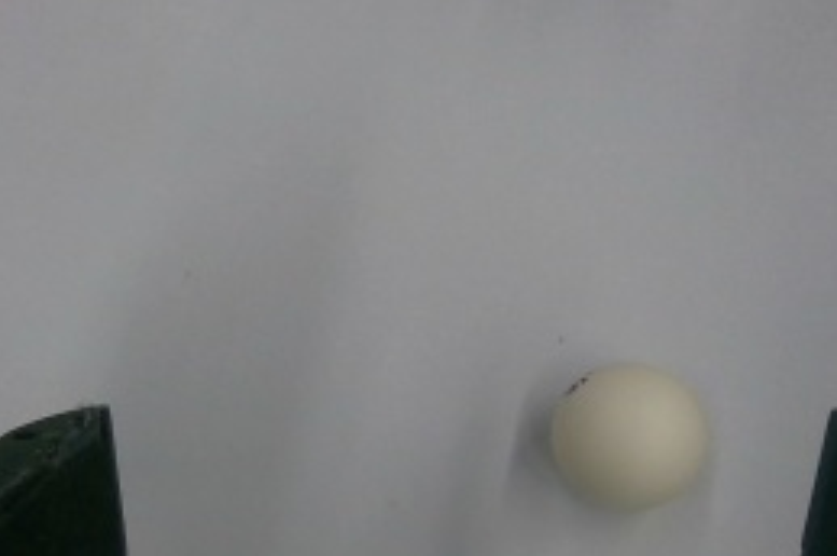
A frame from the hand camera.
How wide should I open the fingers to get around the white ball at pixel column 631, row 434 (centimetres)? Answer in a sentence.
The breadth of the white ball at pixel column 631, row 434 is about 4.0 centimetres.
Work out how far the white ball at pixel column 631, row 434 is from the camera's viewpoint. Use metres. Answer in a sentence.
The range from the camera to the white ball at pixel column 631, row 434 is 0.178 metres.
